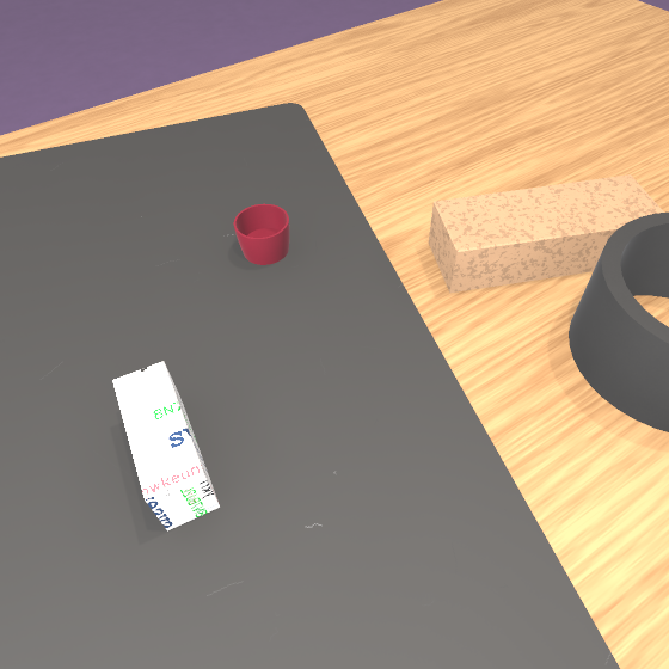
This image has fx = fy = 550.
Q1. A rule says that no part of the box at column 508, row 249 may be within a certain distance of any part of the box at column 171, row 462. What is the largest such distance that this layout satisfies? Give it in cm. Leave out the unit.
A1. 14.6

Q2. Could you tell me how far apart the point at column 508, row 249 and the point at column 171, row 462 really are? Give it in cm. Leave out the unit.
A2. 18.6

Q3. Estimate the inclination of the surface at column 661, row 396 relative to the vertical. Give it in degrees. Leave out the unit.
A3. 0

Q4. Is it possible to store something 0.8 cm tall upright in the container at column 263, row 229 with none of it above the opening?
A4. yes

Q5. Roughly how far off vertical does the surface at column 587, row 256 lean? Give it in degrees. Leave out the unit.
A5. 0

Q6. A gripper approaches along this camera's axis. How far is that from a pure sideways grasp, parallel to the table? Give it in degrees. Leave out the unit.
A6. 50

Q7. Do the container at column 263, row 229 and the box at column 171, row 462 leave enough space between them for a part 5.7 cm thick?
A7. yes

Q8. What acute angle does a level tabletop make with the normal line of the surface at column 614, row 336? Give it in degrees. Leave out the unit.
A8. 0

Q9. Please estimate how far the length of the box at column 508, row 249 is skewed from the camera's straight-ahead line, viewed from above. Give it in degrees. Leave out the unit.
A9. 83

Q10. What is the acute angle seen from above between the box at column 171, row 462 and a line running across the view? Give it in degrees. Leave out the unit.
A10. 64

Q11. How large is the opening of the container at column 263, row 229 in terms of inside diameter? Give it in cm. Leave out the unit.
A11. 2.8

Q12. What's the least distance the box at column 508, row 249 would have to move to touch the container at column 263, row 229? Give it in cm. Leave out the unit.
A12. 7.8

